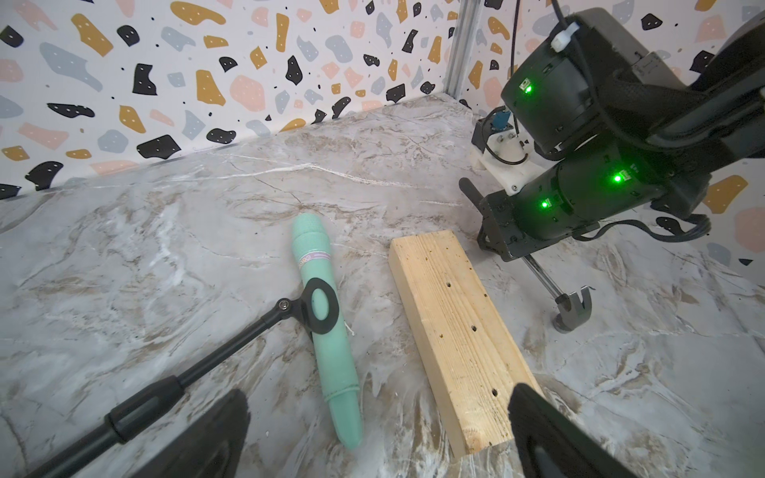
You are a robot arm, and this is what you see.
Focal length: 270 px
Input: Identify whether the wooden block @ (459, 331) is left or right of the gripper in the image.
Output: right
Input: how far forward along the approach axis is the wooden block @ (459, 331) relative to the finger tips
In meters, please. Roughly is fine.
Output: 0.13 m
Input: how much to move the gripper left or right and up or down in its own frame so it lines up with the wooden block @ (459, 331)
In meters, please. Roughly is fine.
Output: right by 0.08 m / down by 0.09 m
